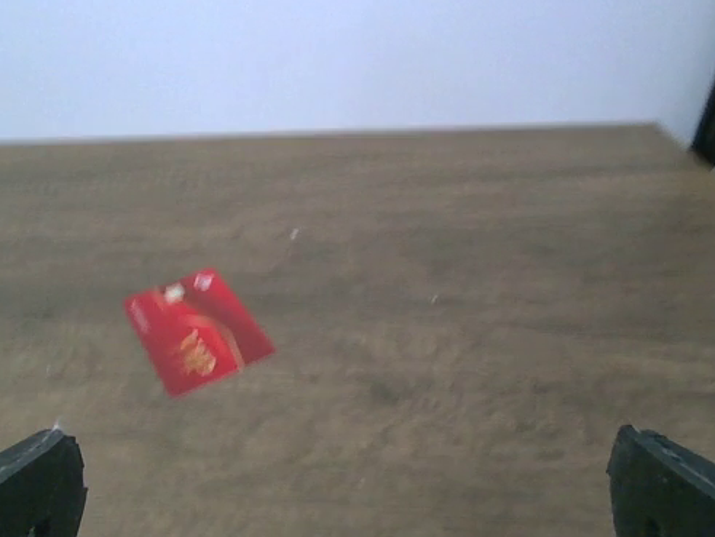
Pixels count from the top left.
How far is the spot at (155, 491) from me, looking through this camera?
0.213 m.
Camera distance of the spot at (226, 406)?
0.247 m.
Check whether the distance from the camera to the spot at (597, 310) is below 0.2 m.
No.
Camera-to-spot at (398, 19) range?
0.448 m.
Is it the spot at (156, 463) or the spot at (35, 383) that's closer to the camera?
The spot at (156, 463).
